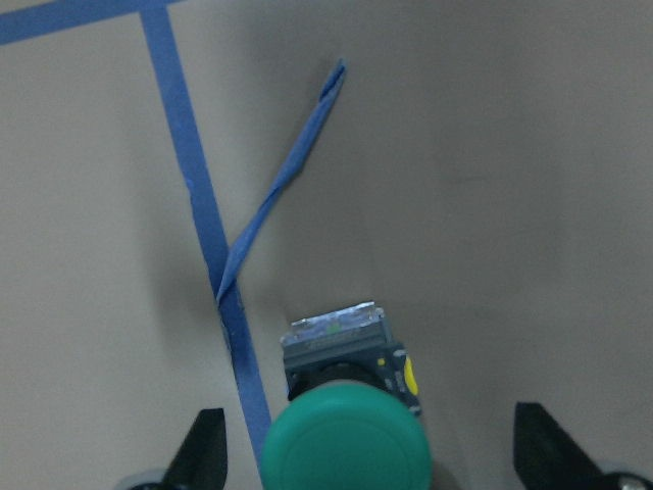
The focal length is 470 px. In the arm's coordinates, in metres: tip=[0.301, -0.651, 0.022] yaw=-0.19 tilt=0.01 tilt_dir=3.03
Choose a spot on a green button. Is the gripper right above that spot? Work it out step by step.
Green button: pixel (343, 436)
Where the gripper would land: (362, 388)
Gap right in the image ≈ -0.007 m
Gap up in the image ≈ 0.023 m (measured in the arm's xy plane; from this camera angle, the point appears below the landing spot)
Image right, in the arm's axes = (cos(yaw), sin(yaw)) = (cos(-0.19), sin(-0.19)) = (0.982, -0.189)
Image up, in the arm's axes = (-sin(yaw), cos(yaw)) = (0.189, 0.982)
Move = gap right × image right + gap up × image up = -0.007 × (0.982, -0.189) + 0.023 × (0.189, 0.982) = (-0.003, 0.024) m
New position = tip + move = (0.301, -0.651) + (-0.003, 0.024) = (0.298, -0.627) m
Length of the move = √((-0.003)² + 0.024²) = 0.024 m
Lined up (within 0.02 m)? 0.024 ≥ 0.02, so no
